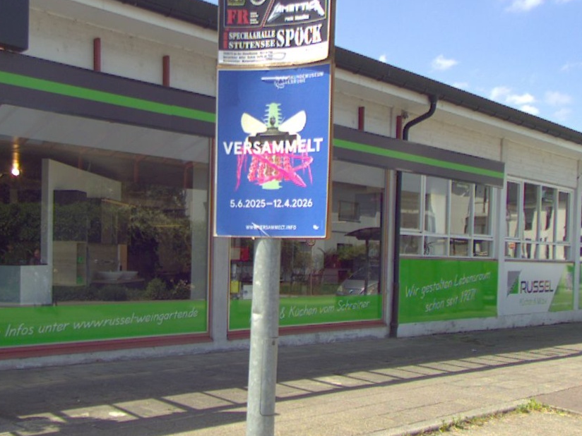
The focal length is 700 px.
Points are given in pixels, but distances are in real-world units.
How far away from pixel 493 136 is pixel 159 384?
11.8m

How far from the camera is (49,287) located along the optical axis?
29.8 ft

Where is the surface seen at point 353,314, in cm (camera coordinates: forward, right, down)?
(1283, 108, 167)

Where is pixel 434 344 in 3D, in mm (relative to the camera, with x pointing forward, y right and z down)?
(12234, 2374, 2071)

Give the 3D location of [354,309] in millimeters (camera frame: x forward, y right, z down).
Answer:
(12851, 1092, 1594)

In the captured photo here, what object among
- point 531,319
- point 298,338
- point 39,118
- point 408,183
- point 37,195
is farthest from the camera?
point 531,319

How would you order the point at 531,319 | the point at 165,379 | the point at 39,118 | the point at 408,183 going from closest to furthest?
the point at 165,379
the point at 39,118
the point at 408,183
the point at 531,319

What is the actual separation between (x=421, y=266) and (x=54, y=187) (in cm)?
783

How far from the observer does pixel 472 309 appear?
52.5 ft

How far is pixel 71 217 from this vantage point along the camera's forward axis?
9.19 metres

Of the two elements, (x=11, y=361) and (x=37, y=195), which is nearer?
(x=11, y=361)

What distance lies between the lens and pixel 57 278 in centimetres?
917

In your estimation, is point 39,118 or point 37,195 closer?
point 39,118

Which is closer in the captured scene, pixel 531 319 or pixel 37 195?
pixel 37 195

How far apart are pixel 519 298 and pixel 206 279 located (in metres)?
10.0

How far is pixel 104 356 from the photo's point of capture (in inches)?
340

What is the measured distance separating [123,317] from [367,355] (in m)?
3.63

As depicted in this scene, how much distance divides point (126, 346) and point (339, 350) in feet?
11.2

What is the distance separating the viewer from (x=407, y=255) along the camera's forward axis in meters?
14.1

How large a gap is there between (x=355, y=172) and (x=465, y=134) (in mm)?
3957

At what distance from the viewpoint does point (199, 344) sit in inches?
390

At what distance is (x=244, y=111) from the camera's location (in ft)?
12.5

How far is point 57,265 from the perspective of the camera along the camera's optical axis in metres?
9.19
